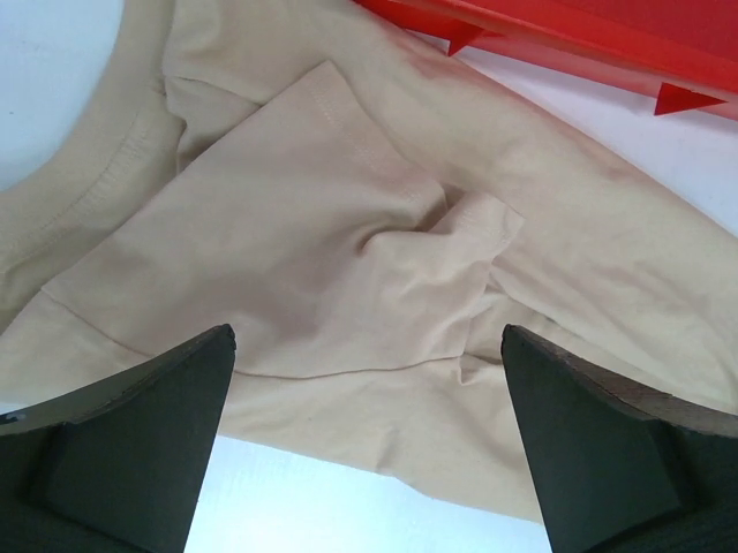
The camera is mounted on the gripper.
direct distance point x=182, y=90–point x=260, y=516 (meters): 0.24
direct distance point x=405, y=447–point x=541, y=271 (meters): 0.14
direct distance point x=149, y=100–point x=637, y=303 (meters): 0.32
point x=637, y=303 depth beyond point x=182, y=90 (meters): 0.08
